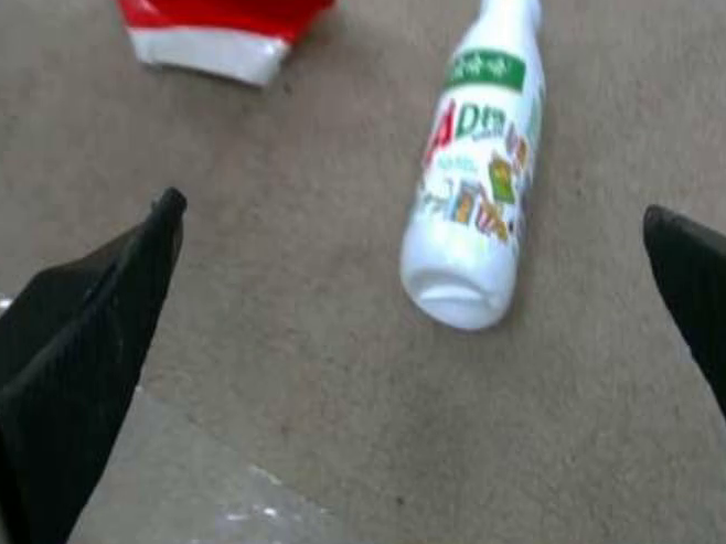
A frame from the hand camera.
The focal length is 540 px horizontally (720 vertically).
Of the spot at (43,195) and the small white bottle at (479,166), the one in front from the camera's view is the small white bottle at (479,166).
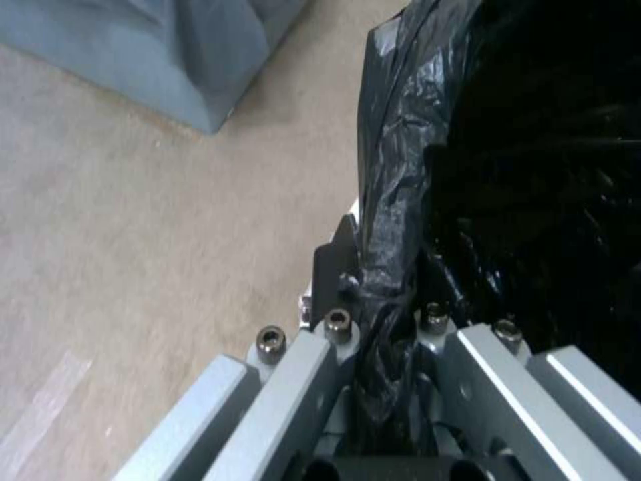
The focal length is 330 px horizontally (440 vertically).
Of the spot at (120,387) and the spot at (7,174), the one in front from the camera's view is the spot at (120,387).
